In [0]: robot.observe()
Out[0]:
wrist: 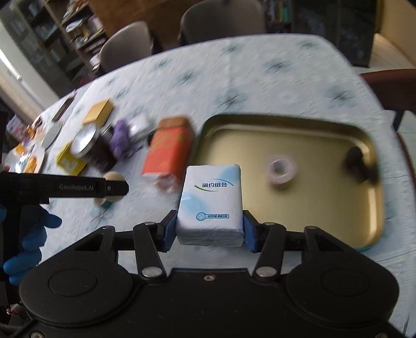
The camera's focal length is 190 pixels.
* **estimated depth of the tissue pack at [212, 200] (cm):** 13
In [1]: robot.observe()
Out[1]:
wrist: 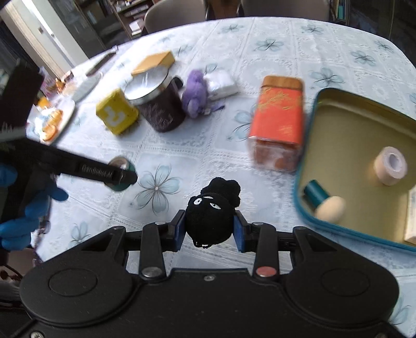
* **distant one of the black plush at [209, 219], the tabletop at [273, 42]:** tabletop
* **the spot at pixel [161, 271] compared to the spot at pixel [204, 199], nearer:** spot at pixel [161, 271]
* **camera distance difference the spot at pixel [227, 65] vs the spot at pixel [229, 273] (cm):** 33
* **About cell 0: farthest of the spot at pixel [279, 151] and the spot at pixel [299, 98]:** spot at pixel [299, 98]
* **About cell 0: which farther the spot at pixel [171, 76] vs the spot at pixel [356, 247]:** spot at pixel [171, 76]
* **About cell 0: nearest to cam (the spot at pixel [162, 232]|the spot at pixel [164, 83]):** spot at pixel [162, 232]
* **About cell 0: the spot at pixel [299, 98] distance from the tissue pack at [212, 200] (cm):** 35
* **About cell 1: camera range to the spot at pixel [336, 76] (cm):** 30
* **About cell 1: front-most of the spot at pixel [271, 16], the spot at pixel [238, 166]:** spot at pixel [238, 166]
